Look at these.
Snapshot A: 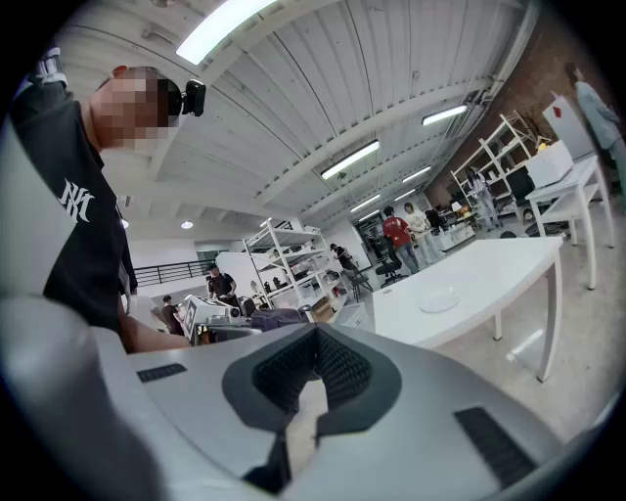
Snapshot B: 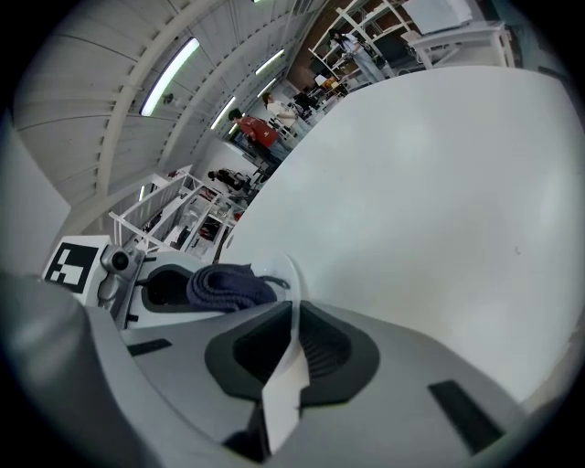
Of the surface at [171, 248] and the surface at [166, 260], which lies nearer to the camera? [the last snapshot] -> The surface at [166, 260].
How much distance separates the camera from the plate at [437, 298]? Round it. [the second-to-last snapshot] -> 48 cm.
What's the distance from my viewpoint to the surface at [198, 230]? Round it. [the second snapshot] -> 186 cm.
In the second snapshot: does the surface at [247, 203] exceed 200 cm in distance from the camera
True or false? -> True.
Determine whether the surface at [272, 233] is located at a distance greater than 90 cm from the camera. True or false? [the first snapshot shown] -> True.
